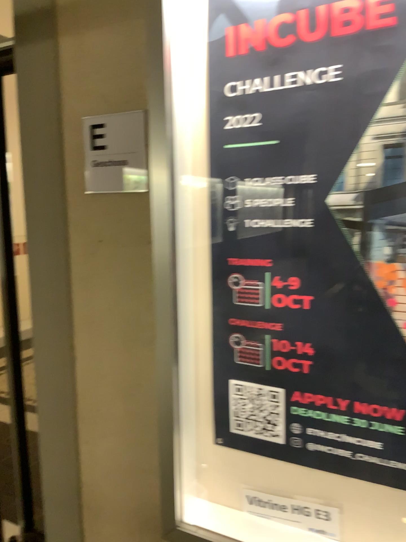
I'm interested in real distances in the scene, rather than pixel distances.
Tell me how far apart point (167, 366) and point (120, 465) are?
1.70 feet

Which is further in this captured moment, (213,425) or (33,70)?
(33,70)

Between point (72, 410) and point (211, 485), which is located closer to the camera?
point (211, 485)

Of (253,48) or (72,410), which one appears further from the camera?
(72,410)

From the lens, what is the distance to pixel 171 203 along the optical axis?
1.03m

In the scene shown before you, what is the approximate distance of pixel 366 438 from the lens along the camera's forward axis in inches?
39.7

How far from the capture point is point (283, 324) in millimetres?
1068

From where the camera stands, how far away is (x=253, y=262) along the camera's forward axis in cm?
108

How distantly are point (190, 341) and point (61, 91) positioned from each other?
0.81m

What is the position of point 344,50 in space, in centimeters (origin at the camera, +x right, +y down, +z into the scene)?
(29, -44, 93)

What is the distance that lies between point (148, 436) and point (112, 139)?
857mm

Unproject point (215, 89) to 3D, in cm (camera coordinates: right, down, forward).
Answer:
(3, -41, 107)

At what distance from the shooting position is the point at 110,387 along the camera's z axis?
1.38 meters

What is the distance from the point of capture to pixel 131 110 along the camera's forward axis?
123 cm

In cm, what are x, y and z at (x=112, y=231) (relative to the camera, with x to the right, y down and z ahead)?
(-26, -10, 131)

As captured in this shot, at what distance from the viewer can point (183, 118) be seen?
3.57ft

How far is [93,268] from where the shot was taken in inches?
53.4

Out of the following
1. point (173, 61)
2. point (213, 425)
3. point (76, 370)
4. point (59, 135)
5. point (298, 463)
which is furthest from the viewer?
point (76, 370)

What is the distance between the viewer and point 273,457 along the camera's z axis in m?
1.12

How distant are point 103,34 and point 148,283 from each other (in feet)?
2.26

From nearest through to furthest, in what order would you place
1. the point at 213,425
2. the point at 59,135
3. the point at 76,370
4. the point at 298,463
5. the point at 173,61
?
1. the point at 173,61
2. the point at 298,463
3. the point at 213,425
4. the point at 59,135
5. the point at 76,370

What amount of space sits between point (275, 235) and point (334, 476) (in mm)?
577

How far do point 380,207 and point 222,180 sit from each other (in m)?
0.37
